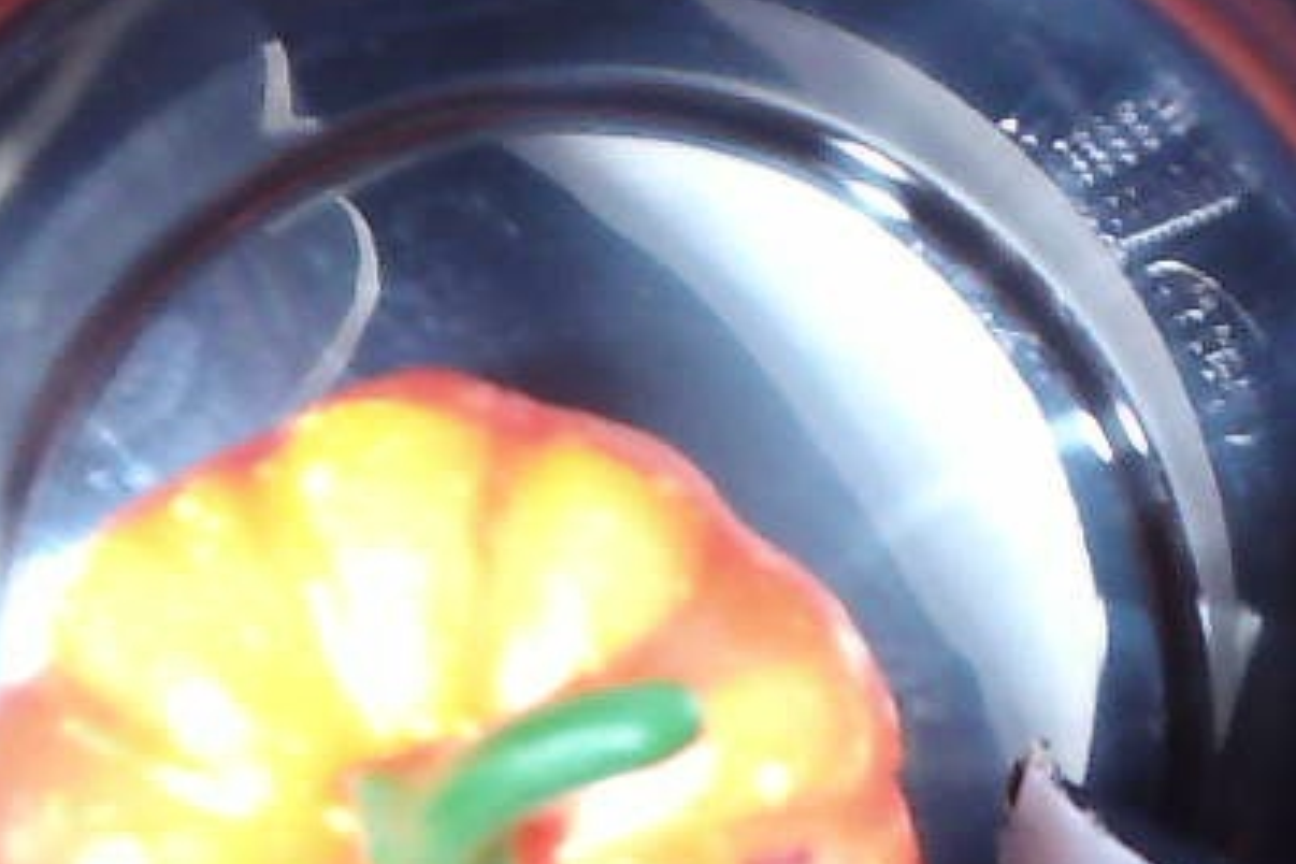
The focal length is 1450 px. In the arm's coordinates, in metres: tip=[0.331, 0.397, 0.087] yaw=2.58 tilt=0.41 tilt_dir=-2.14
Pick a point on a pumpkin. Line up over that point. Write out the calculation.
Pumpkin: at (430, 849)
Where the gripper would land: (501, 798)
Error right in the image ≈ -0.005 m
Error up in the image ≈ 0.004 m
Image right, in the arm's axes = (cos(yaw), sin(yaw)) = (cos(2.58), sin(2.58)) = (-0.846, 0.533)
Image up, in the arm's axes = (-sin(yaw), cos(yaw)) = (-0.533, -0.846)
Move = error right · image right + error up · image up = -0.005 · (-0.846, 0.533) + 0.004 · (-0.533, -0.846) = (0.002, -0.006) m
New position = tip + move = (0.331, 0.397) + (0.002, -0.006) = (0.333, 0.391) m
Distance to move = √(0.002² + (-0.006)²) = 0.006 m
Already lined up (within 0.02 m)? 0.006 < 0.02, so yes
